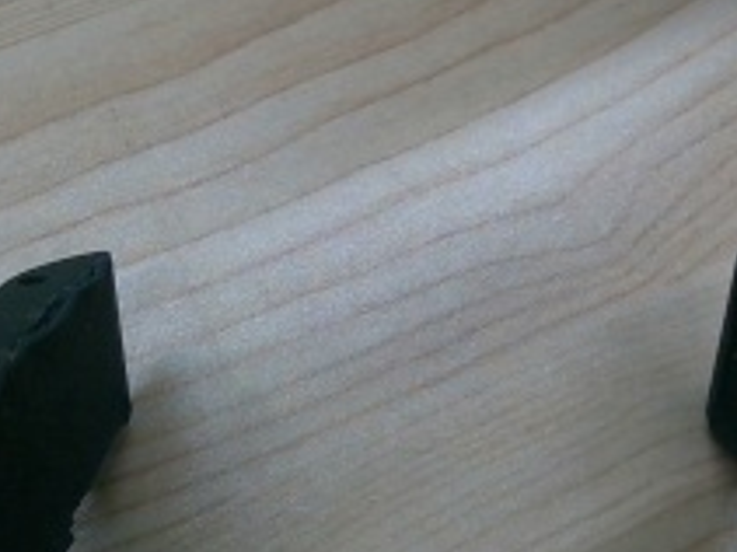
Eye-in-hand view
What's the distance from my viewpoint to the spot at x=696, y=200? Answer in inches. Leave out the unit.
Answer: 4.6
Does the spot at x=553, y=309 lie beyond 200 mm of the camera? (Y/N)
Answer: N.
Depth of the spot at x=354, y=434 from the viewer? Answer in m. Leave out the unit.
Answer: 0.100
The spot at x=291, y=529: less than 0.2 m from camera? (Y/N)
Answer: Y.
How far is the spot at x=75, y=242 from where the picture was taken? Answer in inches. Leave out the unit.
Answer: 4.4
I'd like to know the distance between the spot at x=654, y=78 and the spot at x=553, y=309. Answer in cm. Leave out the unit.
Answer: 4.7
